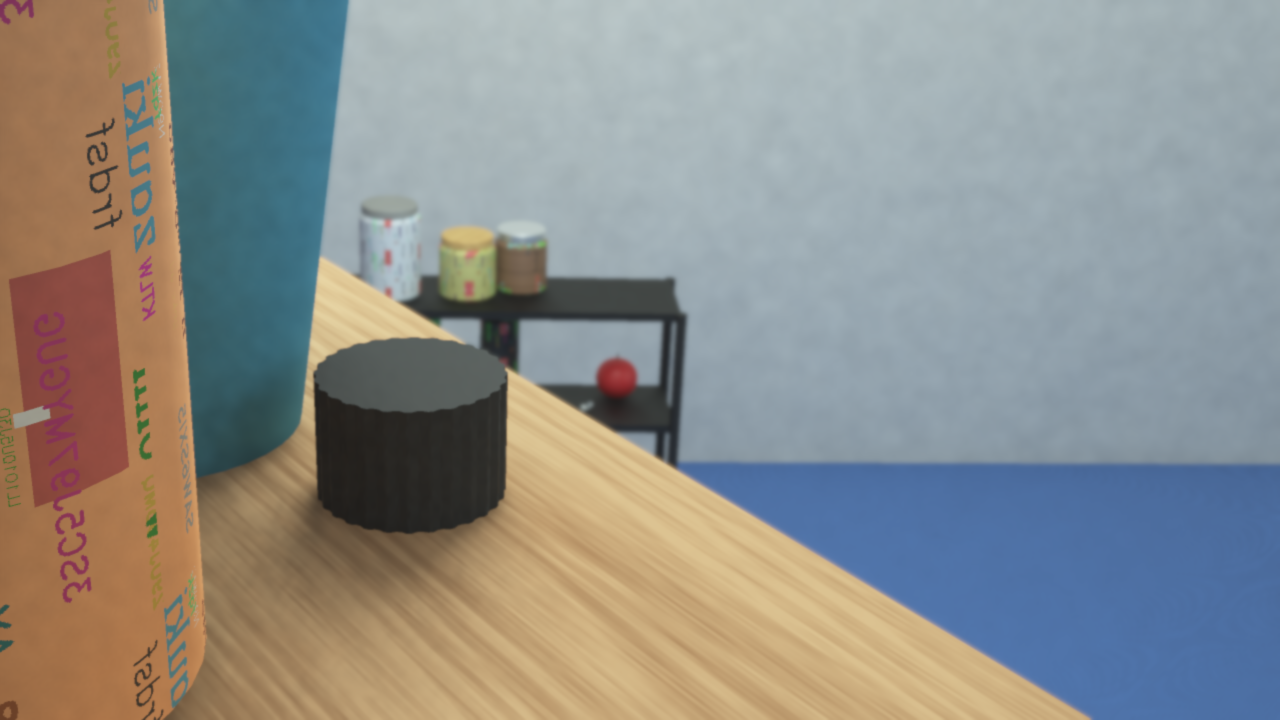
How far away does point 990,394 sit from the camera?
3.530 m

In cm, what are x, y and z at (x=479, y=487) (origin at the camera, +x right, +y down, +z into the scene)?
(-3.1, 2.4, 29.3)

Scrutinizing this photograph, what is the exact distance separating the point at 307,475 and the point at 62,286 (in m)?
0.126

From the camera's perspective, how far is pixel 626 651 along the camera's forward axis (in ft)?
0.839

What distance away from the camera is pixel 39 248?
18.3 cm

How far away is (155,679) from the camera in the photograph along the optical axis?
0.219 meters

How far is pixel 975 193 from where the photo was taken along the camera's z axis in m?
3.338

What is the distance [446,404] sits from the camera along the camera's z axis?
283mm

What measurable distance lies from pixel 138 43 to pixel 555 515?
13.5cm

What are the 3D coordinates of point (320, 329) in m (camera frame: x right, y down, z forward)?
(-0.079, -0.008, 0.381)

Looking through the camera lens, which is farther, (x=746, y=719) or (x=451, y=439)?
(x=451, y=439)

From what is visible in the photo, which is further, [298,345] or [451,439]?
[298,345]

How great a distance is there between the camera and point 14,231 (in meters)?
0.180

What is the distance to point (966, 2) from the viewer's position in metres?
3.175

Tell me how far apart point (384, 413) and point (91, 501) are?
0.275 feet

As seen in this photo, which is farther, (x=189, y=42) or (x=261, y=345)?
(x=261, y=345)
